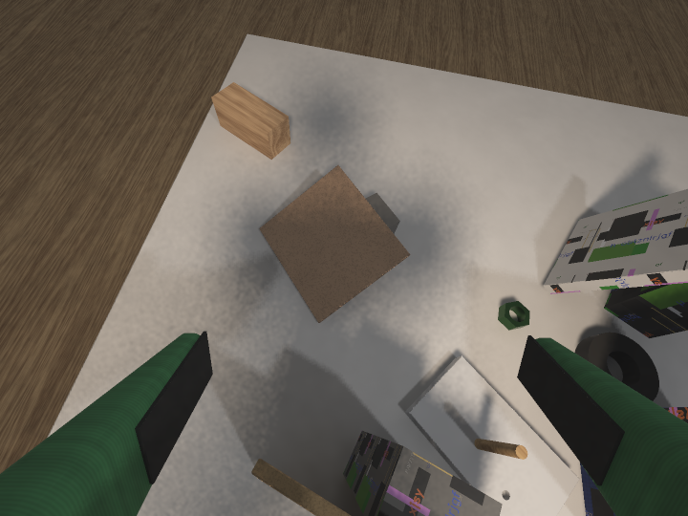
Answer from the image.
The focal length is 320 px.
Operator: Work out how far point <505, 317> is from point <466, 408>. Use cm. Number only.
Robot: 10
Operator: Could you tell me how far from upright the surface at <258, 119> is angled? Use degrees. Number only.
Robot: 89
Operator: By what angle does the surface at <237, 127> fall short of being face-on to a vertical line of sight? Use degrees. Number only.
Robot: 90
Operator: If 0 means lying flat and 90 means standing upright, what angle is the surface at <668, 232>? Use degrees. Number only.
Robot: 69
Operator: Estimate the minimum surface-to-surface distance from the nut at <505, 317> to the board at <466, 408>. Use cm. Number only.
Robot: 7
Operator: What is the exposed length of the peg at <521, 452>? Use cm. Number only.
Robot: 6
